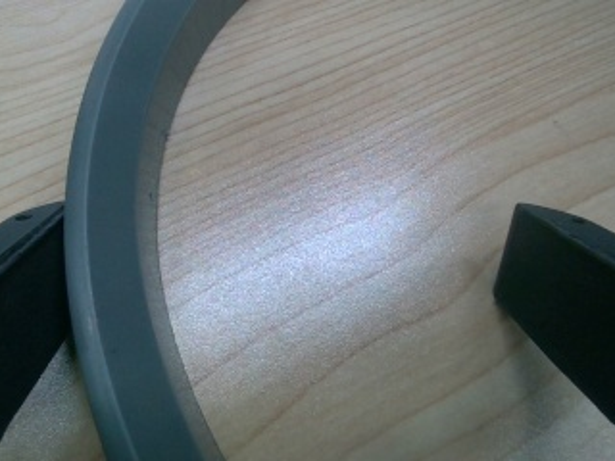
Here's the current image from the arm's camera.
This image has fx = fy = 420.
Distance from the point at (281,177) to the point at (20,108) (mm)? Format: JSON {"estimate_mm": 75}
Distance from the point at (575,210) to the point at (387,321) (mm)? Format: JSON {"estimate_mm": 59}
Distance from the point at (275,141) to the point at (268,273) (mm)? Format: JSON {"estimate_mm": 37}
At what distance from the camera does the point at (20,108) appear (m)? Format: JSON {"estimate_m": 0.108}
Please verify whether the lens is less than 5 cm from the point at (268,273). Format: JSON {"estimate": false}
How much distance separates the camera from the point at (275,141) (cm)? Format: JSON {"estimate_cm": 11.2}
